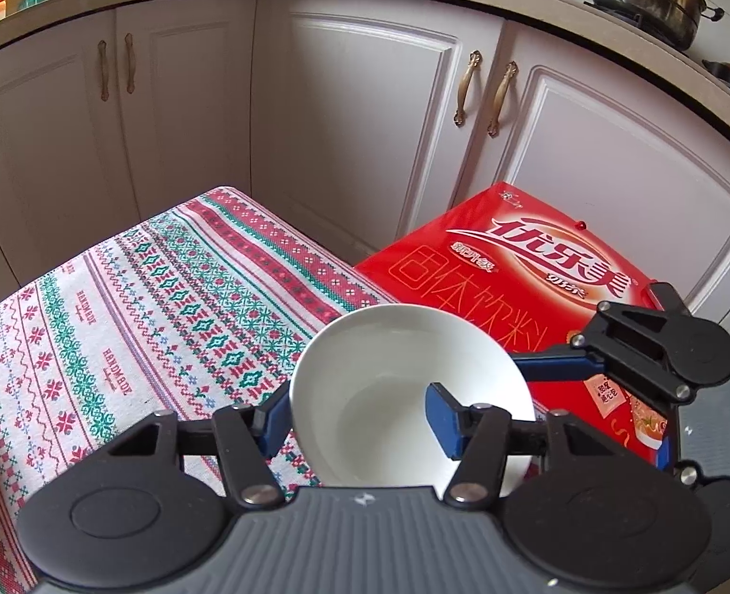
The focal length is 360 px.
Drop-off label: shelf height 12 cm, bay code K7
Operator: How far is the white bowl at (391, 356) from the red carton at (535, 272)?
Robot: Straight line: 229 mm.
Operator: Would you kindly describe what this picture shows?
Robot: Black gripper jaws are around a white bowl on a patterned cloth, with a red package beside it and pale kitchen cabinets behind.
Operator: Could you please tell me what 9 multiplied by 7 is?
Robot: 63
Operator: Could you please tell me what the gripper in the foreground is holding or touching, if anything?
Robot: The gripper's fingers are at a white bowl, with one finger appearing to reach inside it.
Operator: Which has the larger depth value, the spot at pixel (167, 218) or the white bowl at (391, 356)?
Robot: The more distant is the spot at pixel (167, 218).
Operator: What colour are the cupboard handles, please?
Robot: Gold or brass-coloured
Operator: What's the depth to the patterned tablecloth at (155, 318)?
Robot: 212 mm.
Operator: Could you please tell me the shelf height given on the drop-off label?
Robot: 12 cm
